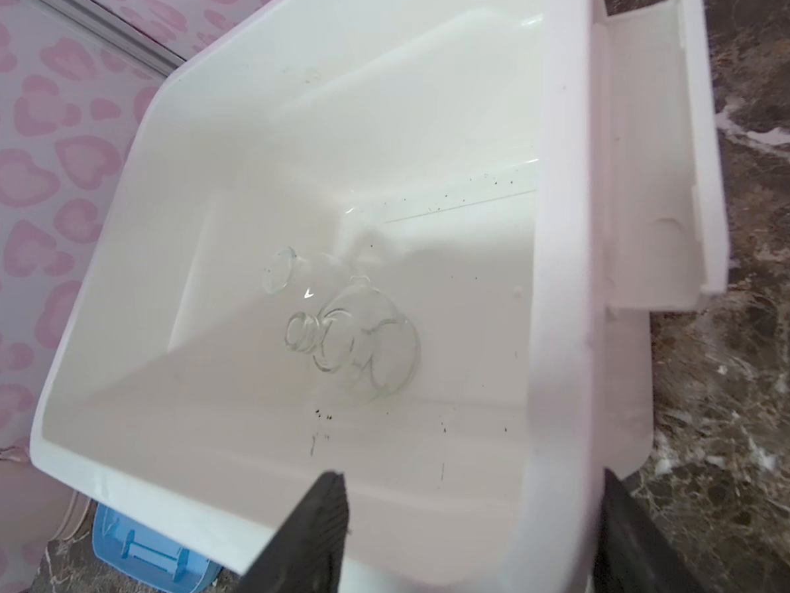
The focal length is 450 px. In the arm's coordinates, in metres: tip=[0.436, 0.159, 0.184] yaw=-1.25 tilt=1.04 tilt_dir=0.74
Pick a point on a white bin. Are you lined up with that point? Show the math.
White bin: pixel (432, 121)
Spot straight below the gripper: (653, 477)
Offset right in the image ≈ -0.086 m
Offset up in the image ≈ 0.198 m
Image right, in the arm's axes = (cos(yaw), sin(yaw)) = (cos(-1.25), sin(-1.25)) = (0.315, -0.949)
Image up, in the arm's axes = (-sin(yaw), cos(yaw)) = (0.949, 0.315)
Move = offset right × image right + offset up × image up = -0.086 × (0.315, -0.949) + 0.198 × (0.949, 0.315) = (0.161, 0.144) m
Target = tip + move = (0.436, 0.159) + (0.161, 0.144) = (0.597, 0.303) m
Distance to move = √(0.161² + 0.144²) = 0.216 m
Lined up (within 0.02 m)? 0.216 ≥ 0.02, so no
